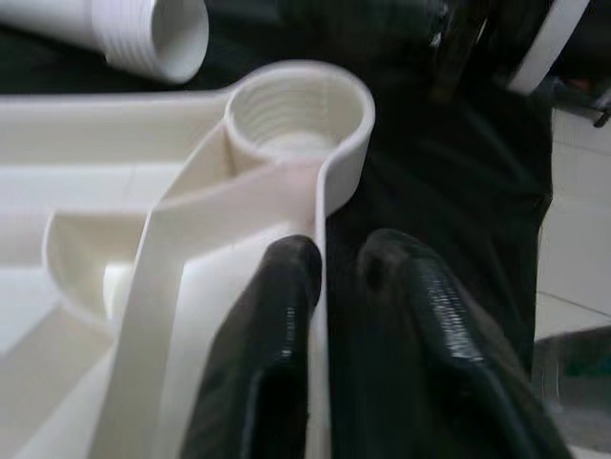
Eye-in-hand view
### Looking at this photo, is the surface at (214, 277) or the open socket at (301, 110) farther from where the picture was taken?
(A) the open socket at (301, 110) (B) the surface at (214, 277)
(A)

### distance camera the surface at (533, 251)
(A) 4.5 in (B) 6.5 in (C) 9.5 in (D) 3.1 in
(B)

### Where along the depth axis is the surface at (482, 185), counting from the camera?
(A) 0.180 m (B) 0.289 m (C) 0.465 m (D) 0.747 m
(A)

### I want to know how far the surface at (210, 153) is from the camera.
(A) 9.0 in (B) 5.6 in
(B)

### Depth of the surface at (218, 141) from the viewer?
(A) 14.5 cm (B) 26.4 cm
(A)

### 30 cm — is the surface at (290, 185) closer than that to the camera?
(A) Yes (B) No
(A)

